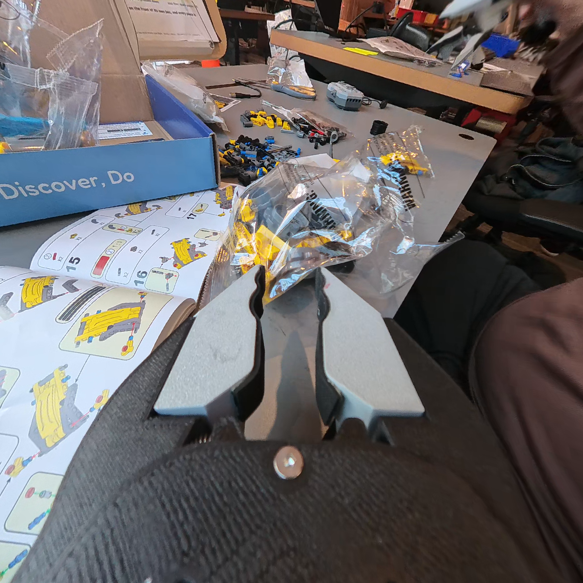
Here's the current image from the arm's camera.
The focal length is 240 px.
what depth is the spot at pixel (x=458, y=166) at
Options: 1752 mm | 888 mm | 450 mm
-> 450 mm
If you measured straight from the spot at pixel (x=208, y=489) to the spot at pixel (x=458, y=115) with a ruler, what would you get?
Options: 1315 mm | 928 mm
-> 928 mm
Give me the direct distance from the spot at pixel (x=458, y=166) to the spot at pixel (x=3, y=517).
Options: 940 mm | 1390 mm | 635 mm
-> 635 mm
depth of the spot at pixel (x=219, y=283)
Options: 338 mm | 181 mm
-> 181 mm
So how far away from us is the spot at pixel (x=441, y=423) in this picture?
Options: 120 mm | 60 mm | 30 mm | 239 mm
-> 60 mm
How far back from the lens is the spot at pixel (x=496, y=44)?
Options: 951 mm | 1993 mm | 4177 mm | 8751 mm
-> 1993 mm
